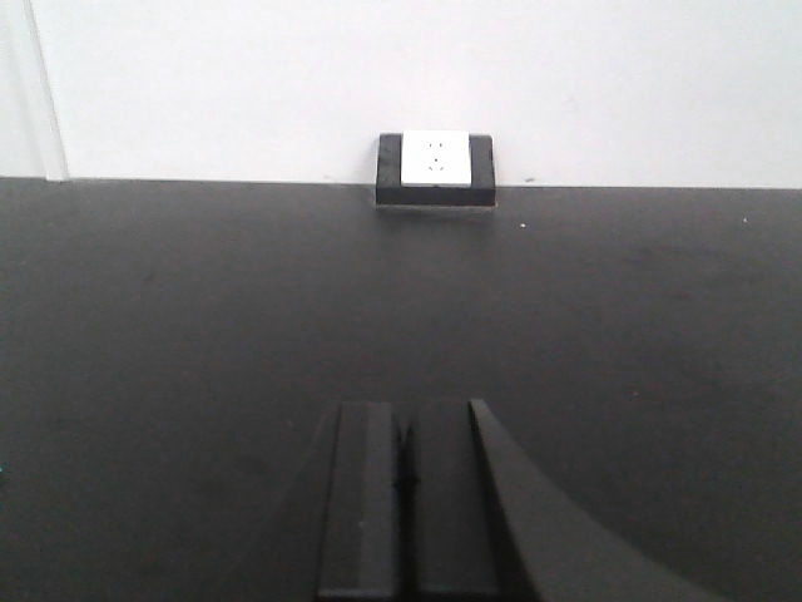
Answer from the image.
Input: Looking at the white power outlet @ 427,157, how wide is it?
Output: Maybe 8.4cm.
